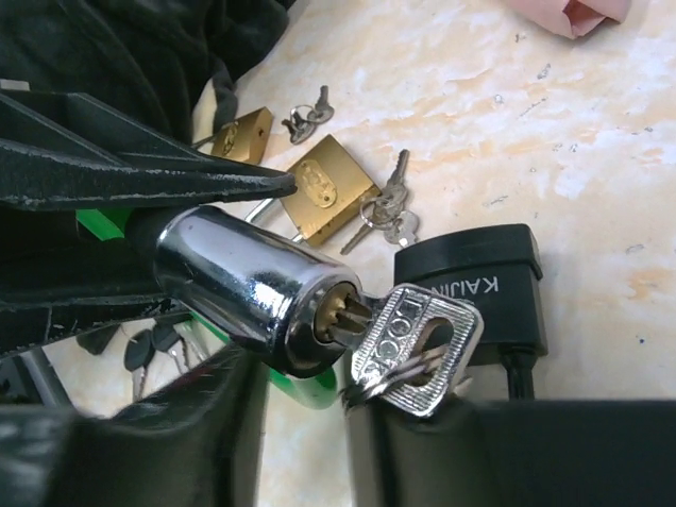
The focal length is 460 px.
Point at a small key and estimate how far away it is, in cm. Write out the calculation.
Position in the image: (406, 218)
Endpoints: (394, 243), (417, 217)
Size in the image = √((417 − 394)² + (243 − 217)²) = 35 px
True size ≈ 1.8 cm
Depth = focal length × true size ÷ size in the image = 460 × 1.8 ÷ 35 = 23.7 cm
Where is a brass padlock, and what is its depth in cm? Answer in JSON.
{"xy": [240, 138], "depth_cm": 35.7}
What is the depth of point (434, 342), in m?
0.068
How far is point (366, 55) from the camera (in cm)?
34.5
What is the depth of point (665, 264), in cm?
16.3
